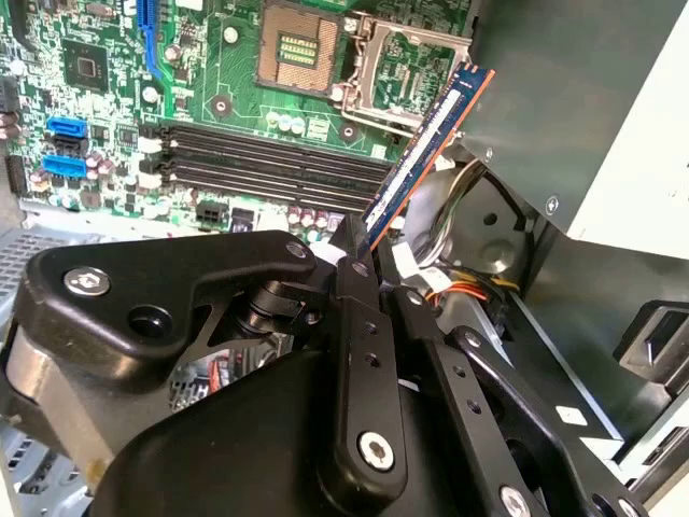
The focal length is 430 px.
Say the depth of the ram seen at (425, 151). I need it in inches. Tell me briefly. Approximately 5.4 in.
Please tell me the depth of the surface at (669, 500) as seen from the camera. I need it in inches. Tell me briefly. It's about 7.6 in away.
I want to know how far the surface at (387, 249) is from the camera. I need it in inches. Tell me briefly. It's about 5.8 in away.
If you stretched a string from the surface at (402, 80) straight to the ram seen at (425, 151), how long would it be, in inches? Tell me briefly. Best guess: 5.0 in.
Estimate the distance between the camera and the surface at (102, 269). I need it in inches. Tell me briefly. Roughly 2.8 in.
